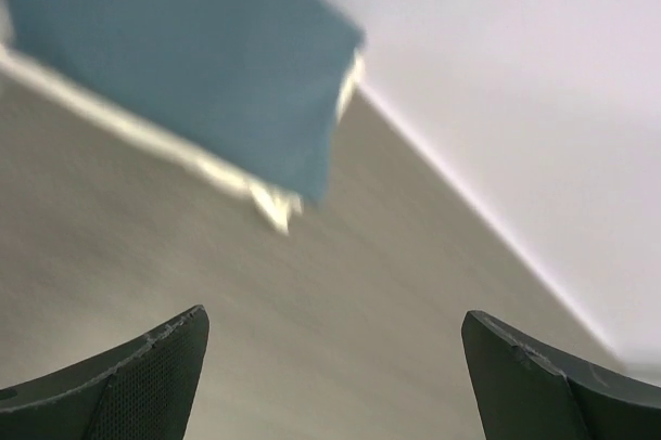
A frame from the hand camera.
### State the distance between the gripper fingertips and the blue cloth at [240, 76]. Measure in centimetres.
About 29.2 centimeters from the blue cloth.

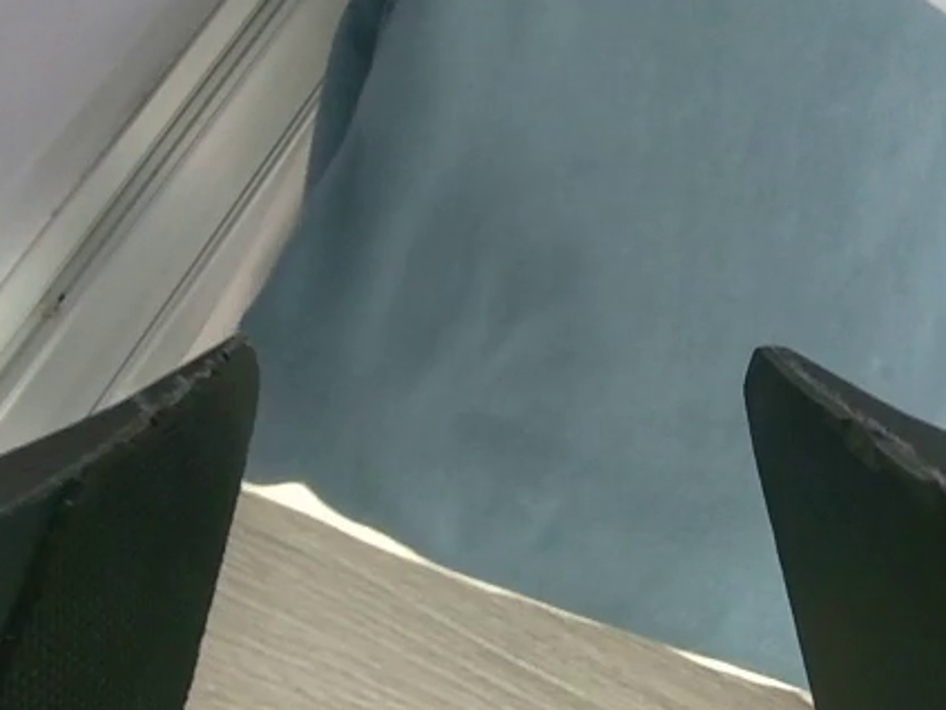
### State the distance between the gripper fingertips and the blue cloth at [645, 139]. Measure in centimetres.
About 9.7 centimeters from the blue cloth.

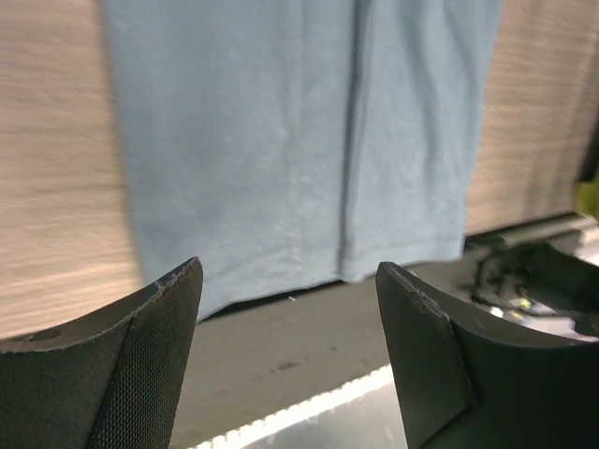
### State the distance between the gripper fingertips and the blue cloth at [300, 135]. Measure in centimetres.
About 10.1 centimeters from the blue cloth.

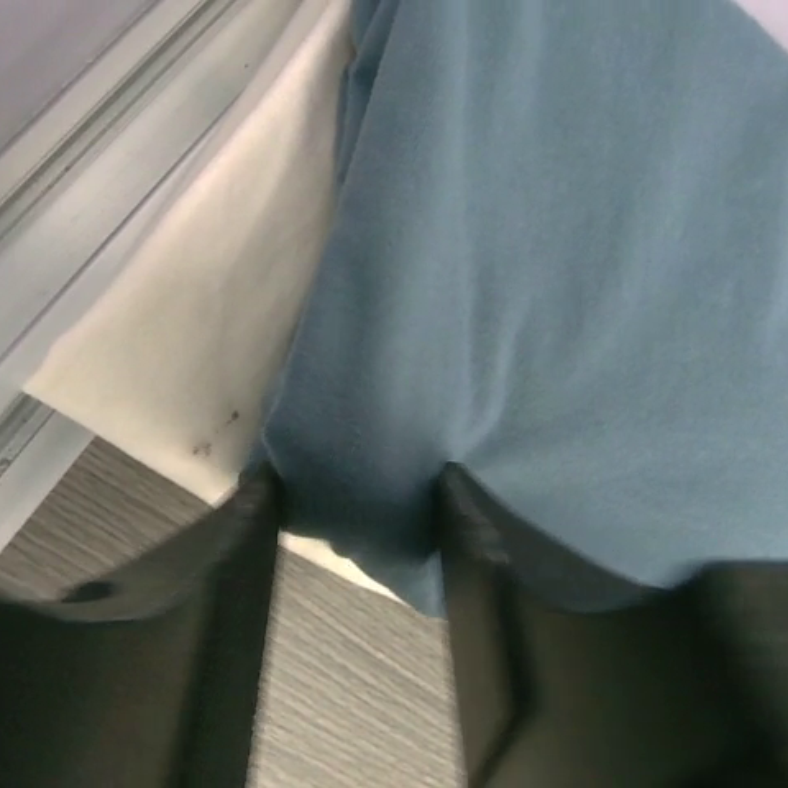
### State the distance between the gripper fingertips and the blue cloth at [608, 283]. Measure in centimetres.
About 9.1 centimeters from the blue cloth.

